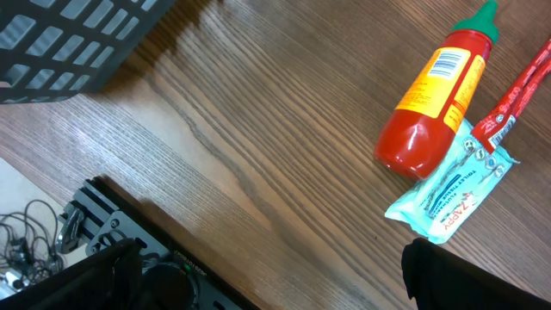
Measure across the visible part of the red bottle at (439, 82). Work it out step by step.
Actual size ~ 4.9 cm
Opposite edges: (422, 72), (469, 101)
Size in pixels = sqrt((469 - 422)**2 + (101 - 72)**2) = 55 px
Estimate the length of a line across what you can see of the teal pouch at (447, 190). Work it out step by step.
Actual size ~ 10.4 cm
Opposite edges: (414, 230), (483, 149)
Size in pixels = sqrt((483 - 414)**2 + (230 - 149)**2) = 106 px
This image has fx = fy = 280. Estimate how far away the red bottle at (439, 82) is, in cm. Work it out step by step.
Depth = focal length * actual size / size in pixels = 280 * 4.9 / 55 = 24.9 cm
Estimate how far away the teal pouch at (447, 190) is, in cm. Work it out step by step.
Depth = focal length * actual size / size in pixels = 280 * 10.4 / 106 = 27.5 cm
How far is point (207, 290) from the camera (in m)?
0.295
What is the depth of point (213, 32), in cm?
30.5
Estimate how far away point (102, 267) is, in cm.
7.6
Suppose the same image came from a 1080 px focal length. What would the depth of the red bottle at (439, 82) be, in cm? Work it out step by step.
Depth = focal length * actual size / size in pixels = 1080 * 4.9 / 55 = 96.2 cm
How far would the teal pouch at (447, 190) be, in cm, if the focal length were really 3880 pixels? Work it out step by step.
Depth = focal length * actual size / size in pixels = 3880 * 10.4 / 106 = 380.7 cm
